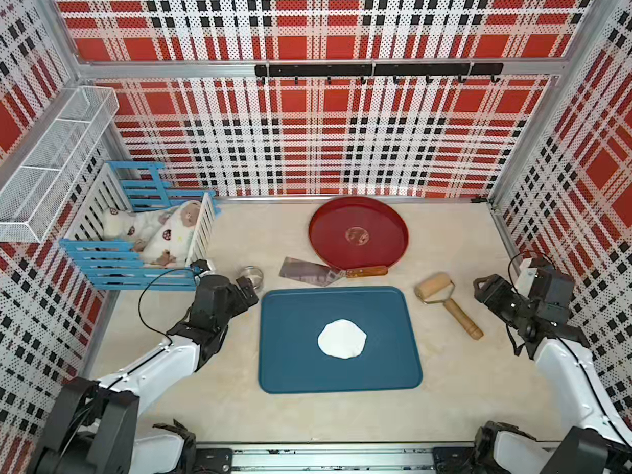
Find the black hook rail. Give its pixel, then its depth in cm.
(460, 70), 90.5 cm
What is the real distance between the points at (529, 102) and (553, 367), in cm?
76.0
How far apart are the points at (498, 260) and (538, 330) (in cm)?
52.5
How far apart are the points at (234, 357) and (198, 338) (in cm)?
28.7
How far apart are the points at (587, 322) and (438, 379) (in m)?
0.387
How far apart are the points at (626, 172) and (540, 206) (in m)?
0.288
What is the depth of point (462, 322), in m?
0.940
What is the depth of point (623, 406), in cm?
78.9
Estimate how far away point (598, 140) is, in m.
0.851
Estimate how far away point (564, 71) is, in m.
0.913
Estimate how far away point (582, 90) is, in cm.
89.8
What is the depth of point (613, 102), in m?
0.804
